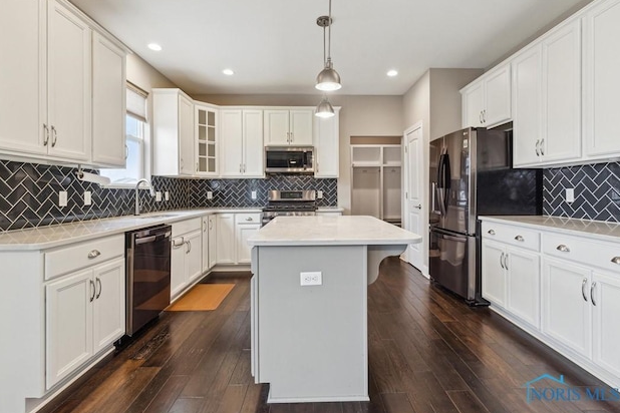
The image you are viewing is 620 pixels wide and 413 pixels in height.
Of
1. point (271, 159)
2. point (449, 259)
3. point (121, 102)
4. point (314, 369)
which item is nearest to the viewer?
point (314, 369)

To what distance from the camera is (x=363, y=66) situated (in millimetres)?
3940

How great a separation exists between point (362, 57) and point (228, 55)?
161 centimetres

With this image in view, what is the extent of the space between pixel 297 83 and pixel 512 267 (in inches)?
144

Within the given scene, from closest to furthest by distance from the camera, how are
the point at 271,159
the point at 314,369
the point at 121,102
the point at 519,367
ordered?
the point at 314,369
the point at 519,367
the point at 121,102
the point at 271,159

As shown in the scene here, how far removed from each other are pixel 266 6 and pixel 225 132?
2351 mm

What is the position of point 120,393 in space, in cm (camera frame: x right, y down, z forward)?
(-111, 110, 177)

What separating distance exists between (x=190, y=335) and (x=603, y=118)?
11.4 feet

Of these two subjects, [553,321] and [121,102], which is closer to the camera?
[553,321]

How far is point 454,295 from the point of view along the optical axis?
11.2ft

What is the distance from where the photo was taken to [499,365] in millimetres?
2023

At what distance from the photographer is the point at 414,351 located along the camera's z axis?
2.21 metres

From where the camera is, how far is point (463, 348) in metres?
2.24

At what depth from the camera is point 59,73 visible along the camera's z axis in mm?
2039

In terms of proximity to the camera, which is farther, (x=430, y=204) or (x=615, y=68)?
(x=430, y=204)

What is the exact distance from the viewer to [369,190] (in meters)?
6.87

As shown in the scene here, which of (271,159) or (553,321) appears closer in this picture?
(553,321)

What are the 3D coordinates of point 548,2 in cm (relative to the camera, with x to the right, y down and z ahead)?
(207, -177, 262)

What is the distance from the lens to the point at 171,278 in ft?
10.00

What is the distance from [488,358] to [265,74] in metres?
4.04

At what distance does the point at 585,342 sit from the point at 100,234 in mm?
3182

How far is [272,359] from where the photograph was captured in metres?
1.69

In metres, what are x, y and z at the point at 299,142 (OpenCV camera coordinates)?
(-0.16, -1.00, 4.74)
